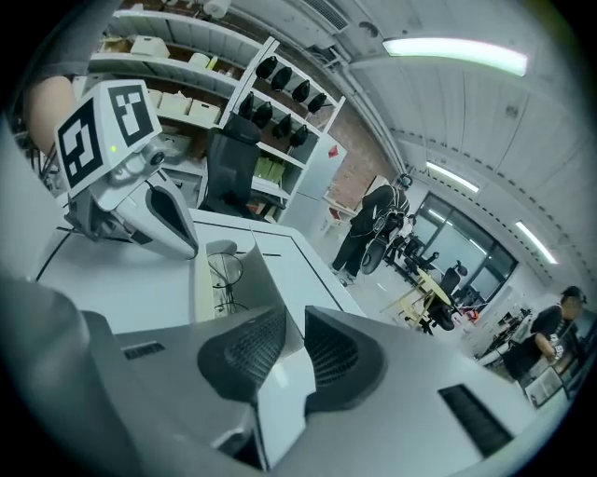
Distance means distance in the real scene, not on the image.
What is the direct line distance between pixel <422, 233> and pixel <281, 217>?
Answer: I'd say 4.35 meters.
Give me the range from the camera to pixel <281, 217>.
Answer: Roughly 1.88 meters from the viewpoint.
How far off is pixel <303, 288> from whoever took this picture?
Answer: Its depth is about 0.23 meters.
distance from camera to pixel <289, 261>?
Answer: Its depth is about 0.27 meters.
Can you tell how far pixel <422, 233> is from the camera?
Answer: About 3.50 meters from the camera.
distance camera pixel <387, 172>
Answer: Roughly 3.61 meters.
